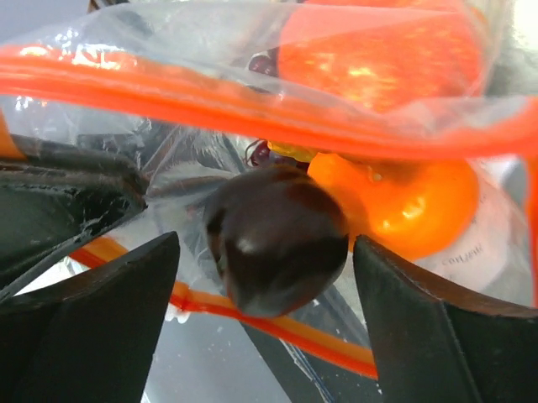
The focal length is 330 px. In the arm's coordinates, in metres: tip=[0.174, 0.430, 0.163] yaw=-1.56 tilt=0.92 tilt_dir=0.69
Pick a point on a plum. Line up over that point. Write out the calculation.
Plum: pixel (273, 239)
Going straight down, the gripper lands at: (263, 240)
Error right in the image: about 0.018 m
Error up in the image: about 0.008 m
Image right, in the arm's axes = (cos(yaw), sin(yaw)) = (cos(-1.56), sin(-1.56)) = (0.011, -1.000)
Image up, in the arm's axes = (-sin(yaw), cos(yaw)) = (1.000, 0.011)
Move = error right * image right + error up * image up = 0.018 * (0.011, -1.000) + 0.008 * (1.000, 0.011) = (0.008, -0.018) m
Target = tip + move = (0.174, 0.430) + (0.008, -0.018) = (0.182, 0.412) m
Length of the move = sqrt(0.008^2 + (-0.018)^2) = 0.01970 m
Lined up already (within 0.02 m)? 0.01970 < 0.02, so yes
